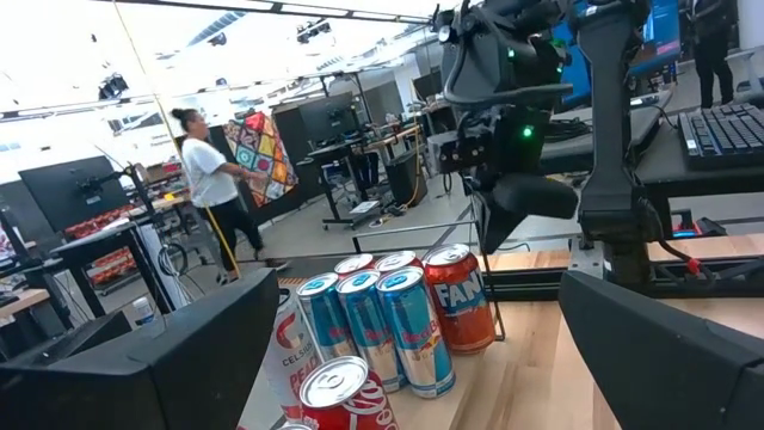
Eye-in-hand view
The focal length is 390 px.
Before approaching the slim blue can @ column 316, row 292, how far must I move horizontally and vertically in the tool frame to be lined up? 8.9 cm to the left and 17.4 cm down
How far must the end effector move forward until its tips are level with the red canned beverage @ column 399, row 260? 32.5 cm
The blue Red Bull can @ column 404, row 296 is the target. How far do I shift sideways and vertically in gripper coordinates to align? 0.7 cm to the right and 14.9 cm down
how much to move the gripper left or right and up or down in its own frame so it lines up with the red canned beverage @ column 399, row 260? 0.5 cm to the right and 15.2 cm down
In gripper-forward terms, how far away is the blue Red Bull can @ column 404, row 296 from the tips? 23.8 cm
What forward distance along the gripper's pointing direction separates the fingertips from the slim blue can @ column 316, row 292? 29.0 cm
